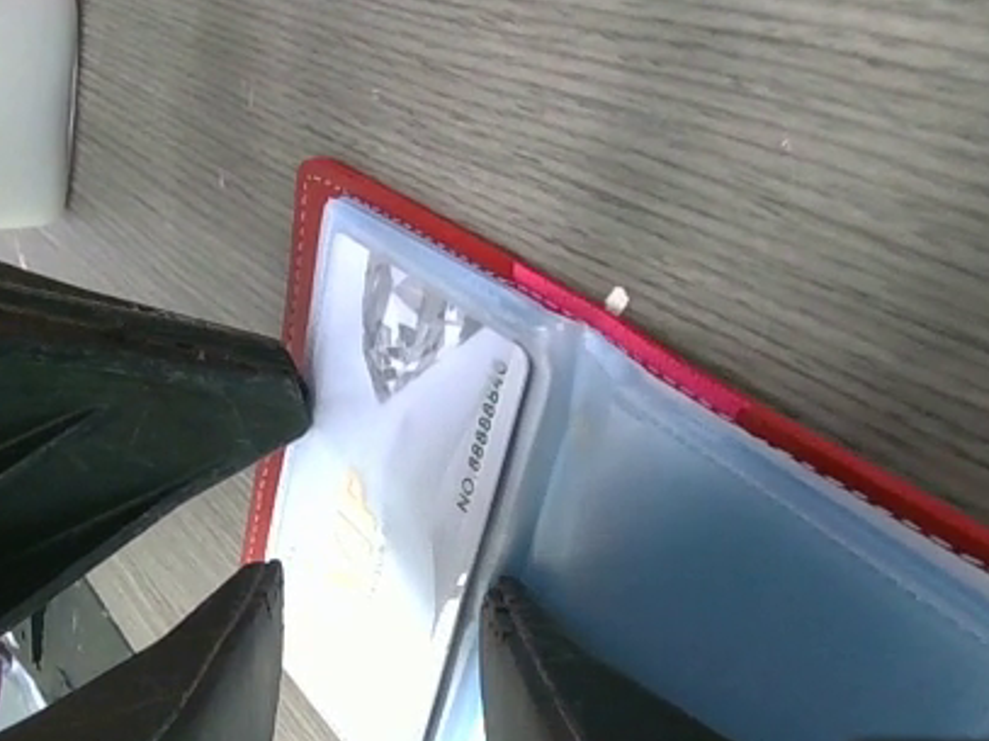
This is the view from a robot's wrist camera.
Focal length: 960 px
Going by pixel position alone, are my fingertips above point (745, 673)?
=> Yes.
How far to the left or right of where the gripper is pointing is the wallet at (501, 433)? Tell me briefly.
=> Should be 0.019 metres right.
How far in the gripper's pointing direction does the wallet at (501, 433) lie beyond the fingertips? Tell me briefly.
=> About 0.015 metres.
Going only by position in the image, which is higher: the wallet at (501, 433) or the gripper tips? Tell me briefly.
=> In the image, the wallet at (501, 433) appears higher than the gripper tips.
